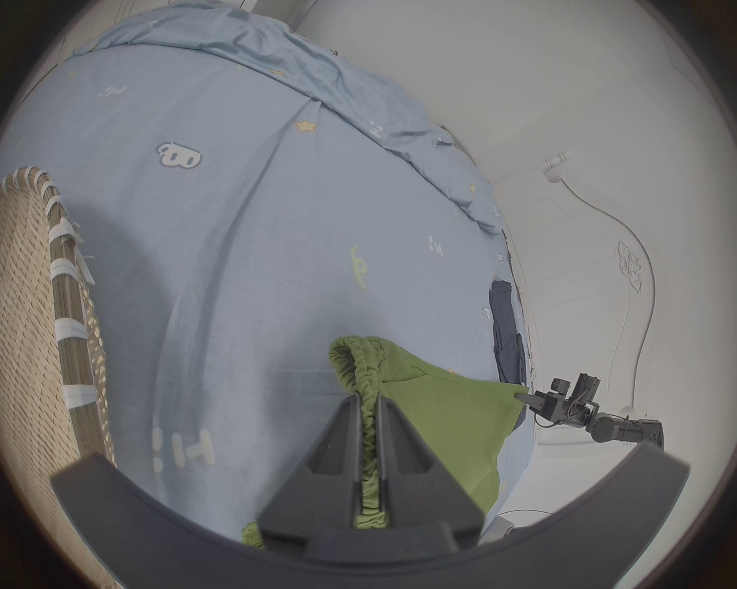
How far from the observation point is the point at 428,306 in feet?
0.961

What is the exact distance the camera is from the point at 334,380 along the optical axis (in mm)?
170

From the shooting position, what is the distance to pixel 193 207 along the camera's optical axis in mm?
127

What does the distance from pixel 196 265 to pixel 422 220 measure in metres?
0.359

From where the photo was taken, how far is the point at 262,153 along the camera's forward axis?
182 mm

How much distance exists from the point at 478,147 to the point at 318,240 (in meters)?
1.749

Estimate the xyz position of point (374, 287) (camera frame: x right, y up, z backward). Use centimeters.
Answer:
(0.7, 0.9, -23.5)

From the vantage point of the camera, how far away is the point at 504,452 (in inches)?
14.30

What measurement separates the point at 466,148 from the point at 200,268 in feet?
5.948

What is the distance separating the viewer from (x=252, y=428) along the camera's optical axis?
0.116m

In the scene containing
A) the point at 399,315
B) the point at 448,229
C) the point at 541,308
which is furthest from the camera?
the point at 541,308

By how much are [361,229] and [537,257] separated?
99.3 cm

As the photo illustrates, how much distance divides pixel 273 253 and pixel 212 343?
0.091 metres

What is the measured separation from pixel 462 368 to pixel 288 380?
28.8 cm

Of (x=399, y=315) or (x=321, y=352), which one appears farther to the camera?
(x=399, y=315)

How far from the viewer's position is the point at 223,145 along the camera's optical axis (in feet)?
0.503

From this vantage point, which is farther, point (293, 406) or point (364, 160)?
point (364, 160)

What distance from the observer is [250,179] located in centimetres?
16.7

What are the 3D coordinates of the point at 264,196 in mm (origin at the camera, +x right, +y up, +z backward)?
(-105, 100, -175)

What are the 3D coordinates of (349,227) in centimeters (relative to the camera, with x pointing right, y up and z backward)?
(-2.3, 8.2, -23.5)

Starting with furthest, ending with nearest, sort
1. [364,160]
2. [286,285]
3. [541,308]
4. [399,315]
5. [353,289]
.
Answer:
1. [541,308]
2. [364,160]
3. [399,315]
4. [353,289]
5. [286,285]

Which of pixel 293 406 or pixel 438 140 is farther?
pixel 438 140

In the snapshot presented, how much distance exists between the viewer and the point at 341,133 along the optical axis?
0.292 metres
